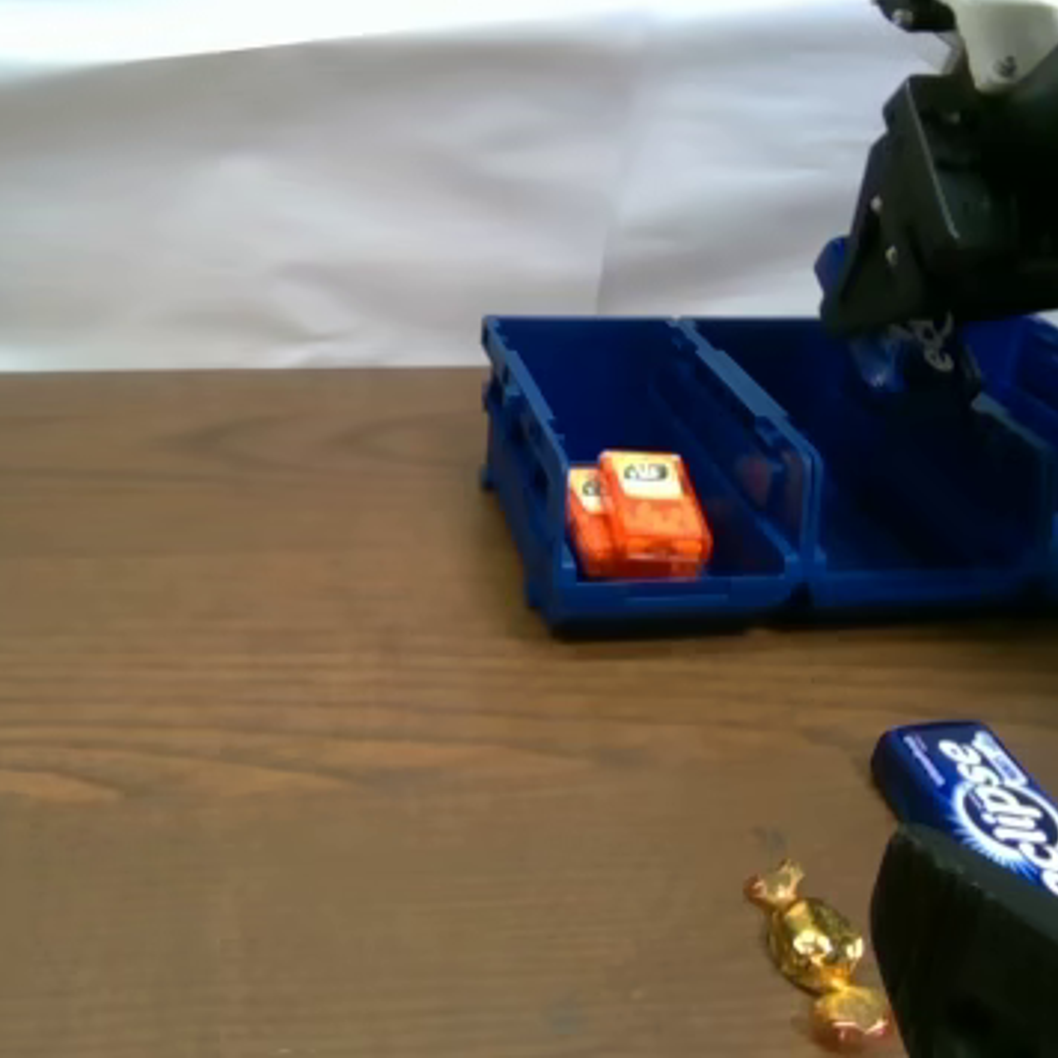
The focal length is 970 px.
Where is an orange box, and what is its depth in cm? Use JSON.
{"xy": [658, 524], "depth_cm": 38.5}
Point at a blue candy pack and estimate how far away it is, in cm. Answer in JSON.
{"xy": [961, 789], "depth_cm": 29.9}
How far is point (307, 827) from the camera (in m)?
0.307
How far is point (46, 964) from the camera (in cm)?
26.4
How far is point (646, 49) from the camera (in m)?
0.518
